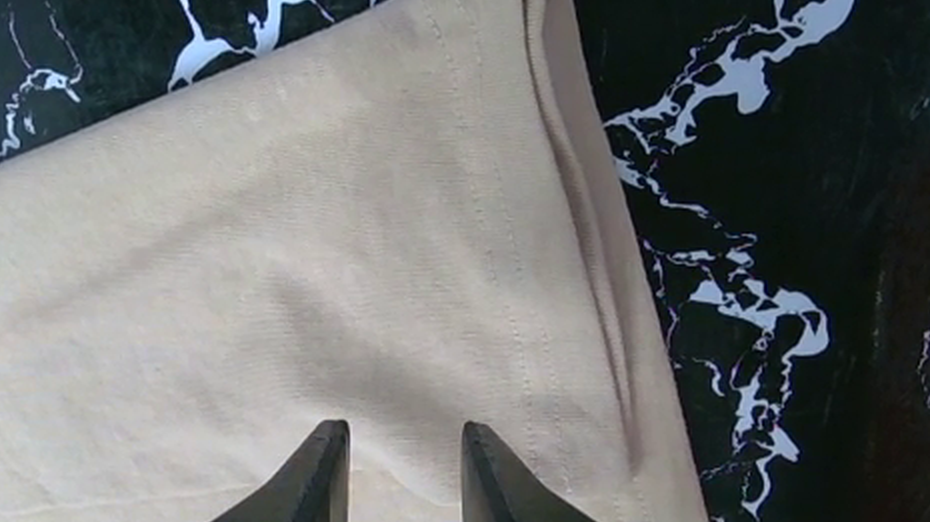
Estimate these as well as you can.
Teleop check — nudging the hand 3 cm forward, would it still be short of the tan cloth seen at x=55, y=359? yes
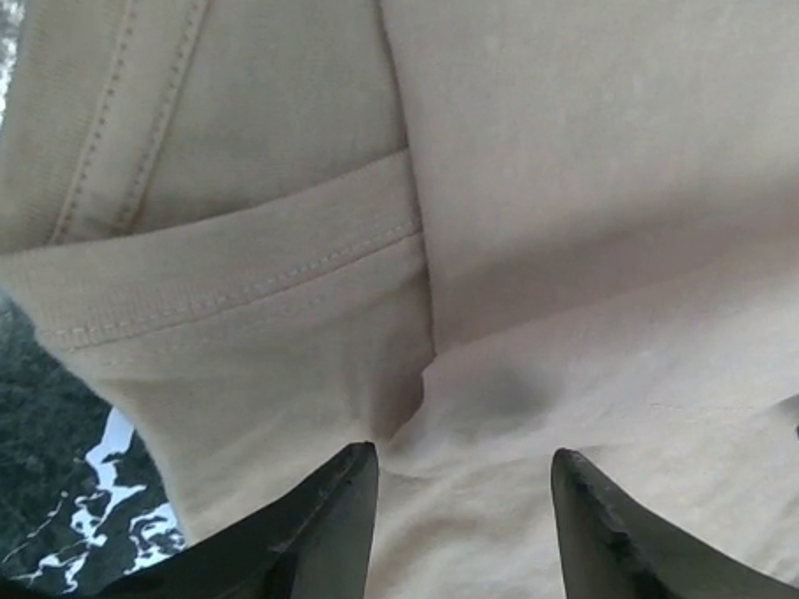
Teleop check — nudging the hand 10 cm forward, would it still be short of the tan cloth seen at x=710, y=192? no
